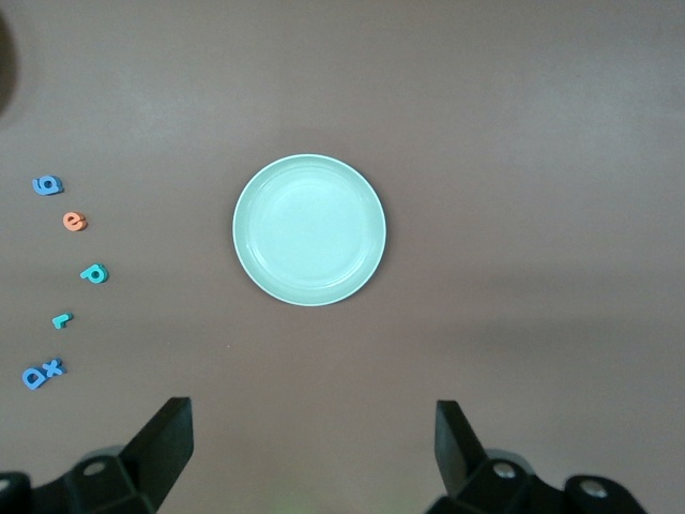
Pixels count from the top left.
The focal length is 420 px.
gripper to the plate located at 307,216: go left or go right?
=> Left
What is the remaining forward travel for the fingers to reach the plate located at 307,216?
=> 401 mm
